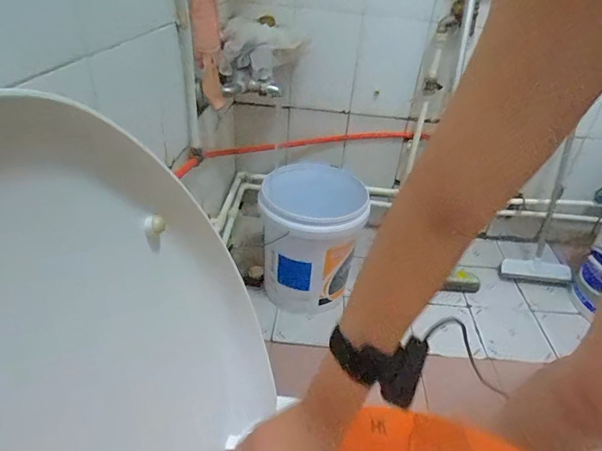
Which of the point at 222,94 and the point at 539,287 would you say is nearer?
the point at 222,94

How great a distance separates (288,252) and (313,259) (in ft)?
0.227

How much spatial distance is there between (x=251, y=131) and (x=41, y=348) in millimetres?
883

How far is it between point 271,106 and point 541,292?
1024 millimetres

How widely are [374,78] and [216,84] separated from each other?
510mm

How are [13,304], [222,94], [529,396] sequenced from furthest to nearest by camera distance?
[222,94] > [529,396] > [13,304]

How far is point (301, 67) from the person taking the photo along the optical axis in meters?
1.115

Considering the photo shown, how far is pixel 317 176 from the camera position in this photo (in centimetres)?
114.8

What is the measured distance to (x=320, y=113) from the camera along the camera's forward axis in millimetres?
1229

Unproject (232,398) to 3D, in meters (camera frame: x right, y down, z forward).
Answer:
(-0.090, 0.229, 0.548)

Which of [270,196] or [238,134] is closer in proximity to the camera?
[270,196]

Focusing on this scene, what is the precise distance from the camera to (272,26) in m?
1.007

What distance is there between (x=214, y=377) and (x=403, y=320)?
0.991 feet

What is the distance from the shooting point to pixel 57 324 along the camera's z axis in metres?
0.477

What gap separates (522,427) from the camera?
59.5cm

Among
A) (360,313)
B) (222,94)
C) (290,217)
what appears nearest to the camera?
(360,313)

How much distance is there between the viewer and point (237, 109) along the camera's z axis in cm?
119.4

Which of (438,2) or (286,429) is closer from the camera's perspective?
(286,429)

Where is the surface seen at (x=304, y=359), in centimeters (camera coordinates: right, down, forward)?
(1.1, 34.5, 105.4)

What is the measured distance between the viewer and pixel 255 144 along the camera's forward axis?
1244 mm

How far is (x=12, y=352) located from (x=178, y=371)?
0.593 feet

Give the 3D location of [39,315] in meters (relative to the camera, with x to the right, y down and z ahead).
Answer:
(-0.289, 0.099, 0.465)

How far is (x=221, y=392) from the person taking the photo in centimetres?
54.8
